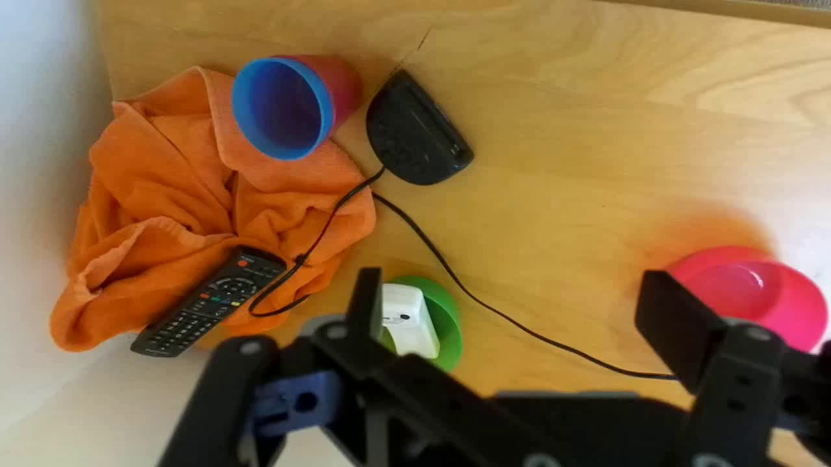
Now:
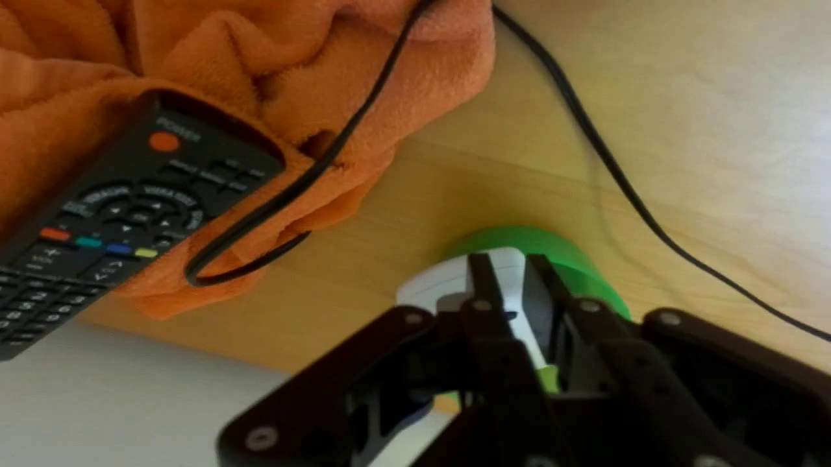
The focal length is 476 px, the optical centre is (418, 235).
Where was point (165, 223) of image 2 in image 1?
[242, 291]
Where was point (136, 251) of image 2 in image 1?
[232, 303]
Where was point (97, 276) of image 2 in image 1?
[216, 314]
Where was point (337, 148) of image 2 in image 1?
[303, 260]
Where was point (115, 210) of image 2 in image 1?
[225, 286]
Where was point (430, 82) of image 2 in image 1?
[345, 231]
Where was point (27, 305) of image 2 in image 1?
[189, 326]
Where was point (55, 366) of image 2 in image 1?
[188, 371]
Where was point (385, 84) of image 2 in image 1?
[326, 234]
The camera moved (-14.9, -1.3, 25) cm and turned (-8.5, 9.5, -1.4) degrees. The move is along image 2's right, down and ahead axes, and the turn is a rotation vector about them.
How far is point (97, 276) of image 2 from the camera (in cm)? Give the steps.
Same point in image 1: (216, 314)
Lens distortion: small
Corrected for the turn = (216, 314) rotated by (8.5, -9.5, 1.4) degrees = (117, 240)
Shift in y = 240 - 276 = -36 px
Pixels from centre = 240 - 235 = 5 px
Depth = (focal length × move down - pixels from centre × move ahead) / shift = (476 × (-1.3) - 5 × 25) / (-36) = (-618.8 - 125) / (-36) = -743.8 / (-36) = 20.7 cm
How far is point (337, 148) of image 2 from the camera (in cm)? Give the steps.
Same point in image 1: (303, 260)
Lens distortion: small
Corrected for the turn = (303, 260) rotated by (8.5, -9.5, 1.4) degrees = (215, 184)
Shift in x = 215 - 337 = -122 px
Pixels from centre = 215 - 418 = -203 px
Depth = (focal length × move right - pixels from centre × move ahead) / shift = (476 × (-14.9) - (-203) × 25) / (-122) = (-7092.4 - (-5075)) / (-122) = -2017.4 / (-122) = 16.5 cm
